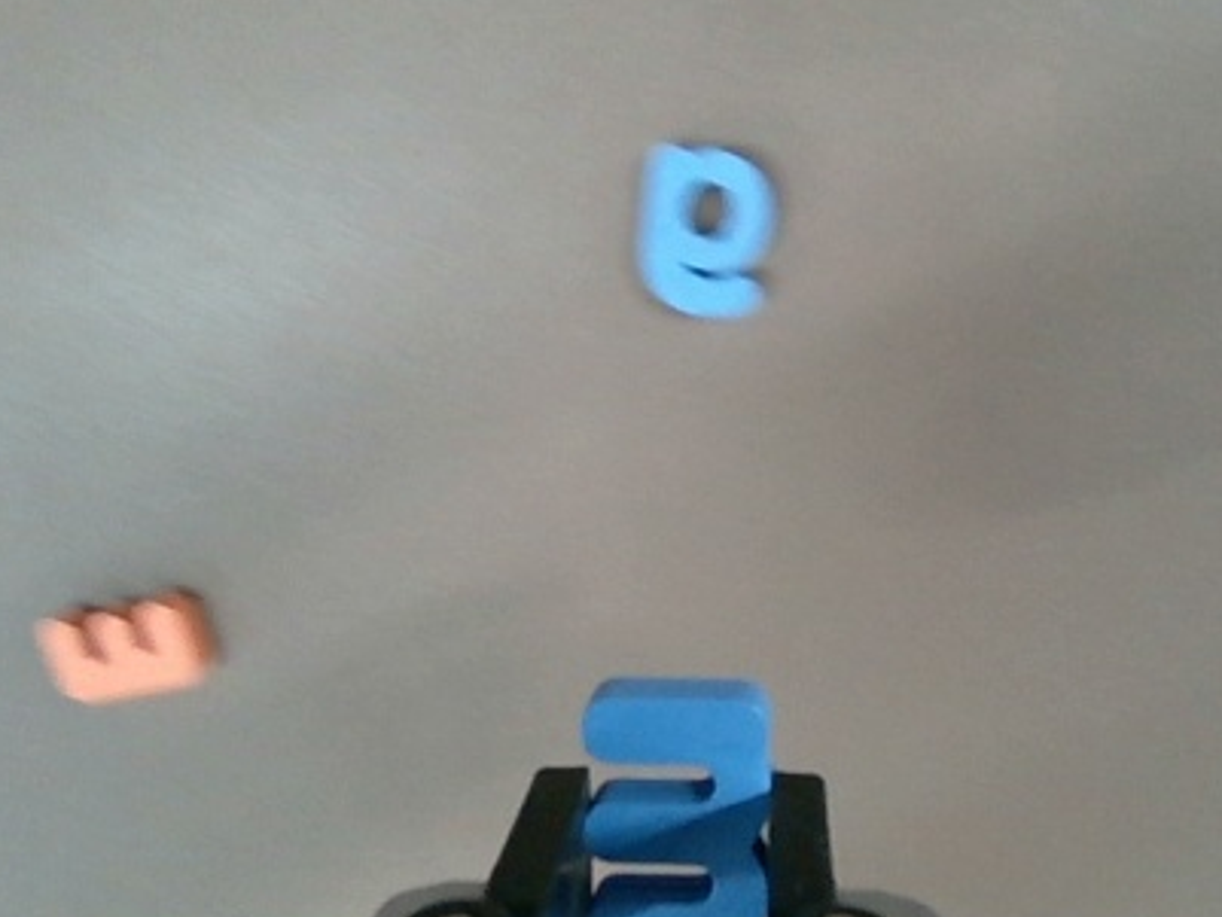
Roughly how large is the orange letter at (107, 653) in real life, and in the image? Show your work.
Real size ≈ 3.8 cm
Opposite edges: (47, 665), (214, 632)
Size in the image = √((214 - 47)² + (665 - 632)²) = 170 px
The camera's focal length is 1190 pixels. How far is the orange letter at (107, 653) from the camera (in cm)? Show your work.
Depth = focal length × real size / size in the image = 1190 × 3.8 / 170 = 26.6 cm
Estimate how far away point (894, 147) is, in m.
0.240
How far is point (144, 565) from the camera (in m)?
0.265
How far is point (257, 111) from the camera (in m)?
0.238
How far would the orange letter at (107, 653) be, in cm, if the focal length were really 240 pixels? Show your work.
Depth = focal length × real size / size in the image = 240 × 3.8 / 170 = 5.4 cm
